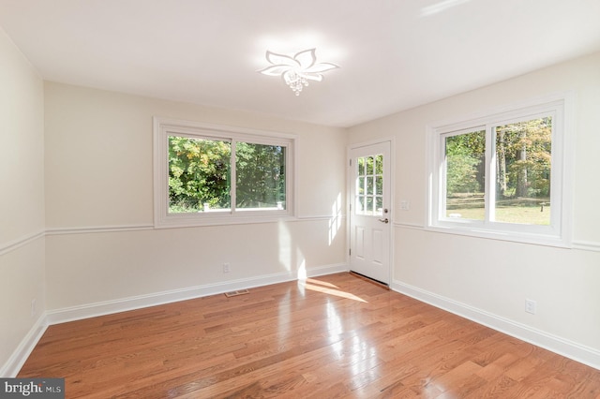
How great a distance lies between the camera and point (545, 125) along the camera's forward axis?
2438mm

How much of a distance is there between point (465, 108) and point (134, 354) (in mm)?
3913

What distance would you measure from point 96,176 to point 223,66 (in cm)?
181

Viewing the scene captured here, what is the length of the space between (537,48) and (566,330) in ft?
7.36

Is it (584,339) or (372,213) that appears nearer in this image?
(584,339)

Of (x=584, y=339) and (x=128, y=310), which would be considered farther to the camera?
(x=128, y=310)

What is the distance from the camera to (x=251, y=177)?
3.87 meters

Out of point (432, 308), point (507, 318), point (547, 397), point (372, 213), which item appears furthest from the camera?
point (372, 213)

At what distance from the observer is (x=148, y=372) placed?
2014mm

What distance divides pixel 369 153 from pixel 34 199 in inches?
153

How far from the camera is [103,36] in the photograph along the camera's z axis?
1904 mm

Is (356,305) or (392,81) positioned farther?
(356,305)

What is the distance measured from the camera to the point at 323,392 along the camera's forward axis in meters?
1.79

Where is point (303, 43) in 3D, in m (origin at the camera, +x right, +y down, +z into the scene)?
(0.02, -1.14, 1.99)

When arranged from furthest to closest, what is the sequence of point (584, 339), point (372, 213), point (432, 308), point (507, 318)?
point (372, 213), point (432, 308), point (507, 318), point (584, 339)

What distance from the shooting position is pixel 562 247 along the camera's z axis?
225 cm

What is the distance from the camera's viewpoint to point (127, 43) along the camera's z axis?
200 centimetres

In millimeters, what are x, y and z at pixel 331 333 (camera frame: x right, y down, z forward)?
(293, 1257, 2553)

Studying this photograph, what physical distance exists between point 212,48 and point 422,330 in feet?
10.1

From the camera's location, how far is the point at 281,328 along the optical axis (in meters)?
2.66

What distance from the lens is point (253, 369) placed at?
6.70ft

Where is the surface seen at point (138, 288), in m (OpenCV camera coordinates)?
(-1.83, 1.01, 3.10)

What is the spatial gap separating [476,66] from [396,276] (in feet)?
8.53
